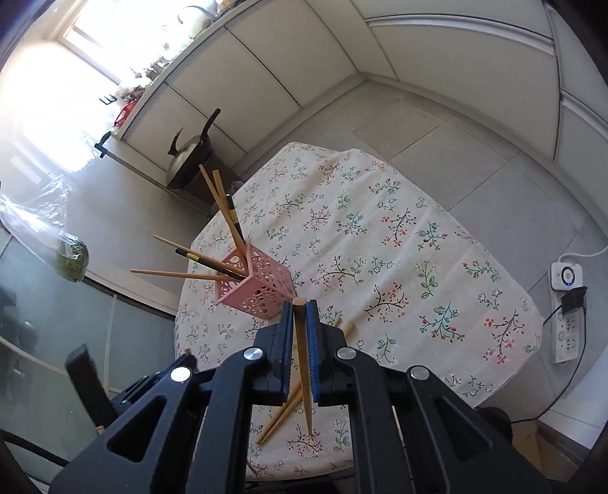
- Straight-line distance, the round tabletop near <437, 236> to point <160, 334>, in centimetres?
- Around 68.2cm, point to point.
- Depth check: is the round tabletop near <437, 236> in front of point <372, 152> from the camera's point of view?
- yep
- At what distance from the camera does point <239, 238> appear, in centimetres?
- The depth is 32.0cm.
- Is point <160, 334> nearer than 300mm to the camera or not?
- nope
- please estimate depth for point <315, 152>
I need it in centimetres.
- 52.2cm or so.
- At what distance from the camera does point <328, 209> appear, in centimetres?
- The depth is 40.4cm.
